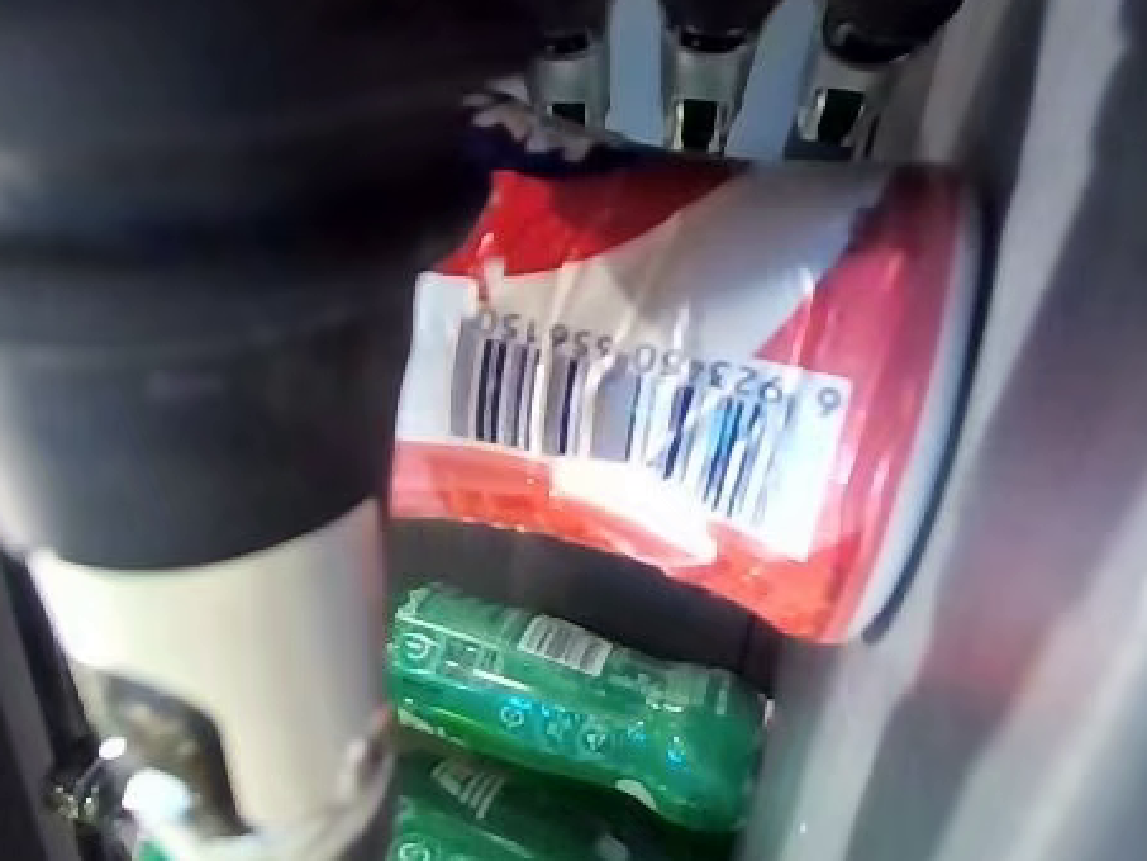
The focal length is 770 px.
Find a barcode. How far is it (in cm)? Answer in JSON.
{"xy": [550, 639], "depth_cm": 29.4}
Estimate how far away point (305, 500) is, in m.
0.065
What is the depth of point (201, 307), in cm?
5.3
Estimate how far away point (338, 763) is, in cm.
7.9
